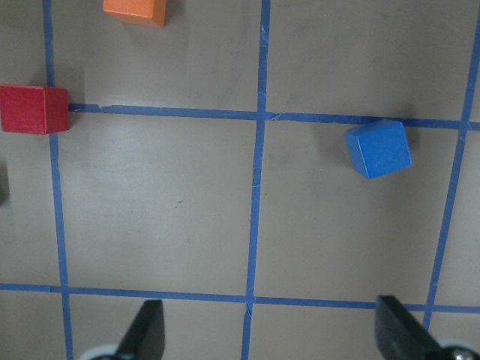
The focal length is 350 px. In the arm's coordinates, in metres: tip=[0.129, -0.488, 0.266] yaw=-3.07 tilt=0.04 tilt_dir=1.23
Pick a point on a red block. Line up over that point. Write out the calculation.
Red block: pixel (31, 109)
Where the gripper would land: (255, 193)
Gap right in the picture ≈ -0.232 m
Gap up in the picture ≈ 0.105 m
Picture right, in the arm's axes = (cos(yaw), sin(yaw)) = (cos(-3.07), sin(-3.07)) = (-0.997, -0.072)
Picture up, in the arm's axes = (-sin(yaw), cos(yaw)) = (0.072, -0.997)
Move = gap right × picture right + gap up × picture up = -0.232 × (-0.997, -0.072) + 0.105 × (0.072, -0.997) = (0.239, -0.088) m
Target = tip + move = (0.129, -0.488) + (0.239, -0.088) = (0.368, -0.576) m
Length of the move = √(0.239² + (-0.088)²) = 0.255 m
Lined up to begin with (within 0.02 m)? 0.255 ≥ 0.02, so no
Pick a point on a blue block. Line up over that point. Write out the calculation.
Blue block: pixel (379, 150)
Where the gripper would land: (255, 193)
Gap right in the picture ≈ 0.128 m
Gap up in the picture ≈ 0.054 m
Picture right, in the arm's axes = (cos(yaw), sin(yaw)) = (cos(-3.07), sin(-3.07)) = (-0.997, -0.072)
Picture up, in the arm's axes = (-sin(yaw), cos(yaw)) = (0.072, -0.997)
Move = gap right × picture right + gap up × picture up = 0.128 × (-0.997, -0.072) + 0.054 × (0.072, -0.997) = (-0.124, -0.063) m
Target = tip + move = (0.129, -0.488) + (-0.124, -0.063) = (0.005, -0.551) m
Length of the move = √((-0.124)² + (-0.063)²) = 0.139 m
Lined up to begin with (within 0.02 m)? 0.139 ≥ 0.02, so no
